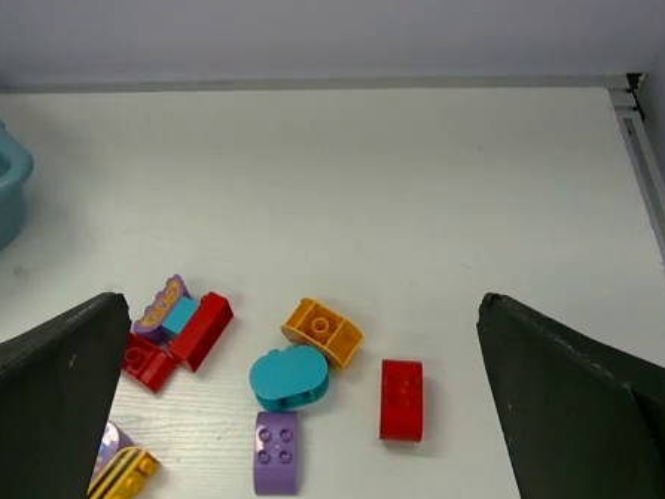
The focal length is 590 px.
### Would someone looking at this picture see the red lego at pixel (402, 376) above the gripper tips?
No.

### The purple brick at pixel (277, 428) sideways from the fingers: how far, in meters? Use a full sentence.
The arm's lateral step to align the jaws with the purple brick at pixel (277, 428) is 0.02 m to the left.

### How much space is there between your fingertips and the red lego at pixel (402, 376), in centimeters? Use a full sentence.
The red lego at pixel (402, 376) sits 32 cm from the gripper's fingertips.

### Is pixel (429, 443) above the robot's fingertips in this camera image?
No.

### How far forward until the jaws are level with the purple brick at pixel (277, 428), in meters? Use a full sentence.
Along where the gripper points, the separation between its tips and the purple brick at pixel (277, 428) is 0.10 m.

